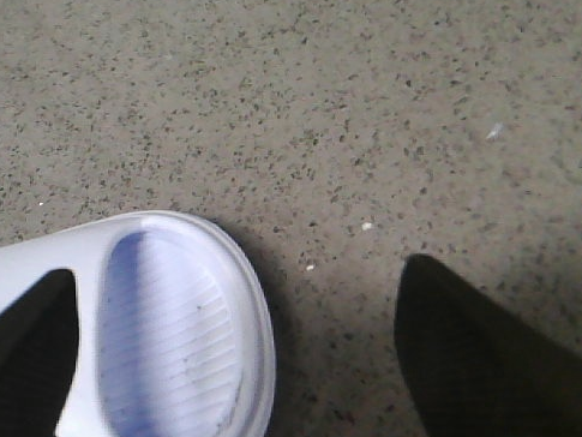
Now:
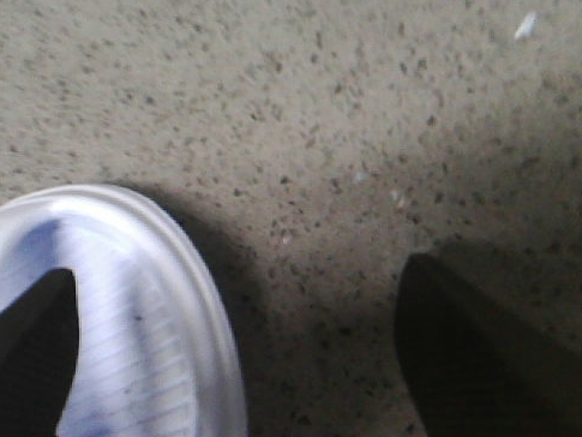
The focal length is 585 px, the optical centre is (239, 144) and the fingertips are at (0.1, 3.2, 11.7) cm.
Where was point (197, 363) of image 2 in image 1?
[243, 337]
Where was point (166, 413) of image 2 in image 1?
[215, 373]
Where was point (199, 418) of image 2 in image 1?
[242, 372]
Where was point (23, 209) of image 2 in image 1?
[121, 221]
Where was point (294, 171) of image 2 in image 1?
[320, 217]
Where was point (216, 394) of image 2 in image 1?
[257, 357]
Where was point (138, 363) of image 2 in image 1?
[196, 339]
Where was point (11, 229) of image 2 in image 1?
[113, 234]
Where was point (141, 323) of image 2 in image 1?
[200, 311]
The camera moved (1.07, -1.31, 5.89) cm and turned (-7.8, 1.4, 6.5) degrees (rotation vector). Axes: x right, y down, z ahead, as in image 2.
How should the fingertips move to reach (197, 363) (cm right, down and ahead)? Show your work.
Same point in image 1: (243, 337)
Lens distortion: small
Without the rotation = (243, 337) rotated by (7.8, -1.4, -6.5) degrees = (245, 251)
Parallax in y = 251 - 363 = -112 px
Pixels from centre = 251 - 144 = 107 px
Depth = (focal length × move down - pixels from centre × move ahead) / parallax = (585 × (-1.31) - 107 × 5.89) / (-112) = (-766.35 - 630.23) / (-112) = -1396.58 / (-112) = 12.5 cm
Right of the camera = (x - centre x) × depth / focal length = (197 - 239) × 12.5 / 585 = -0.9 cm
Down from the camera = (y - centre y) × depth / focal length = (363 - 144) × 12.5 / 585 = 4.7 cm
From the fingertips = (right, down, depth) - fingertips = (-0.9, 4.7, 12.5) - (0.1, 3.2, 11.7) = (-1.0, 1.5, 0.8) cm
Between the fingers? maybe
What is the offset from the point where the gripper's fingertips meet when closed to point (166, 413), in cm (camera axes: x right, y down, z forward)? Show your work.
Same point in image 1: (215, 373)
Lens distortion: small
Without the rotation = (215, 373) rotated by (7.8, -1.4, -6.5) degrees = (223, 288)
Parallax in y = 288 - 413 = -125 px
Pixels from centre = 288 - 144 = 144 px
Depth = (focal length × move down - pixels from centre × move ahead) / parallax = (585 × (-1.31) - 144 × 5.89) / (-125) = (-766.35 - 848.16) / (-125) = -1614.51 / (-125) = 12.9 cm
Right of the camera = (x - centre x) × depth / focal length = (166 - 239) × 12.9 / 585 = -1.6 cm
Down from the camera = (y - centre y) × depth / focal length = (413 - 144) × 12.9 / 585 = 5.9 cm
From the fingertips = (right, down, depth) - fingertips = (-1.6, 5.9, 12.9) - (0.1, 3.2, 11.7) = (-1.7, 2.7, 1.2) cm
Between the fingers? no
